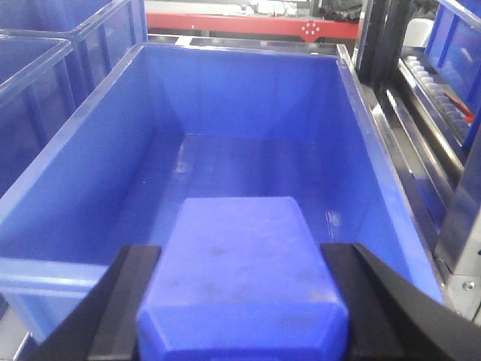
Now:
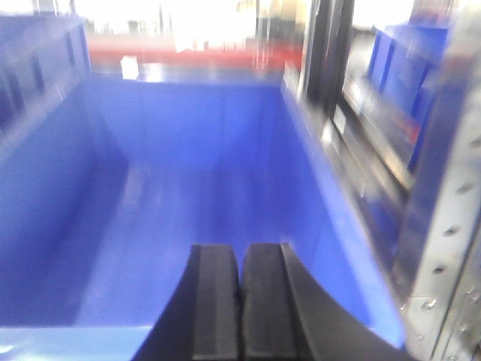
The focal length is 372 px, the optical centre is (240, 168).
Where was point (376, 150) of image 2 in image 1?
[430, 127]
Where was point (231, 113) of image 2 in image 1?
[283, 85]
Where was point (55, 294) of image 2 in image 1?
[121, 244]
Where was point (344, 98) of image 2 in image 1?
[400, 70]
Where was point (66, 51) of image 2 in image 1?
[126, 17]
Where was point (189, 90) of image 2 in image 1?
[245, 61]
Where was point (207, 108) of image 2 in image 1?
[261, 79]
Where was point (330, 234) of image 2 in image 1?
[379, 210]
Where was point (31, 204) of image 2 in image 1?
[103, 163]
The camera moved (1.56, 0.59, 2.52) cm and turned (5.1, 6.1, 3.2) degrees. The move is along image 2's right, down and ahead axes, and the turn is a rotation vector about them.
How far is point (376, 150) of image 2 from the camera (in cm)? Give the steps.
Match in image 1: (430, 127)
Lens distortion: small
Corrected for the turn = (430, 127) rotated by (-5.1, -6.1, -3.2) degrees = (380, 153)
Disparity in x = 380 - 376 = 4 px, too small to triangulate
Depth ~ 78.2 cm
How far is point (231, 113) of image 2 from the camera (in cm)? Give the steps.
Match in image 1: (283, 85)
Lens distortion: small
Corrected for the turn = (283, 85) rotated by (-5.1, -6.1, -3.2) degrees = (239, 118)
Disparity in x = 239 - 231 = 8 px, too small to triangulate
Depth ~ 64.1 cm
